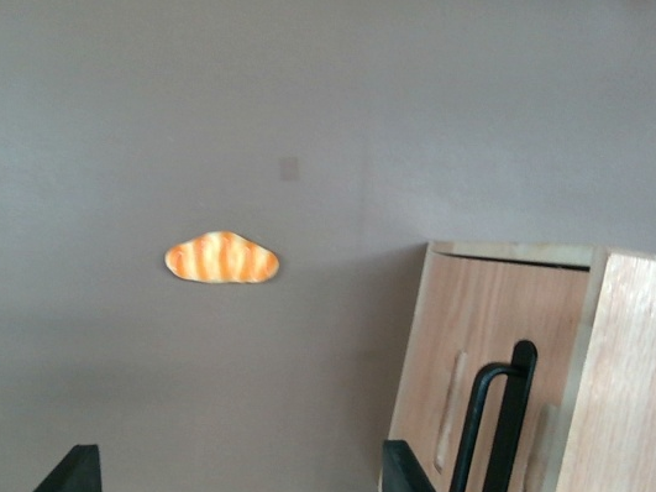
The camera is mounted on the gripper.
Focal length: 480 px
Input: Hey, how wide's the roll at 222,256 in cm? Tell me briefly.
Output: Something like 6.1 cm.
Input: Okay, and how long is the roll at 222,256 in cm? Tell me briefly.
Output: Looks like 13.8 cm.
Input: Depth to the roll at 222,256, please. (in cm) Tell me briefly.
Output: I'd estimate 57.2 cm.
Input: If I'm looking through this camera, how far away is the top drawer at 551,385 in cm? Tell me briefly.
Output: 32.4 cm, roughly.
